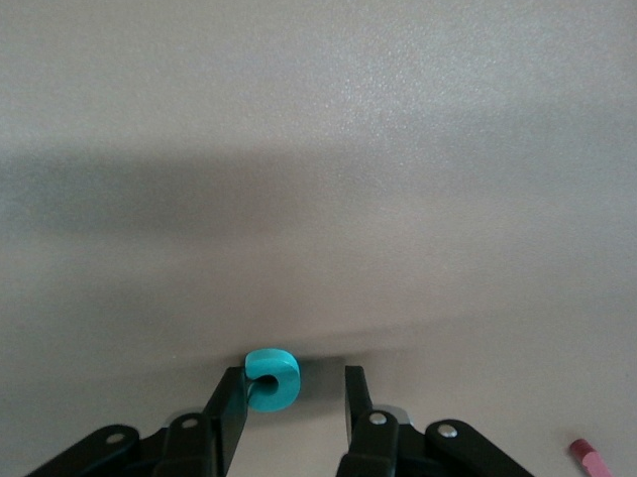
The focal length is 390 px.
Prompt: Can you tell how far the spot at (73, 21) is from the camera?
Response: About 12.4 cm from the camera.

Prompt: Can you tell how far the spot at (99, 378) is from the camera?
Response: About 15.4 cm from the camera.

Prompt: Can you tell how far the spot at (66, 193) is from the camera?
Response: About 13.6 cm from the camera.

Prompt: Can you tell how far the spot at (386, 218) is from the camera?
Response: About 15.1 cm from the camera.

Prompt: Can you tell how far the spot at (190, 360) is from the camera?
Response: About 15.6 cm from the camera.

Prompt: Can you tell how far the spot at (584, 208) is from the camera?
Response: About 16.0 cm from the camera.

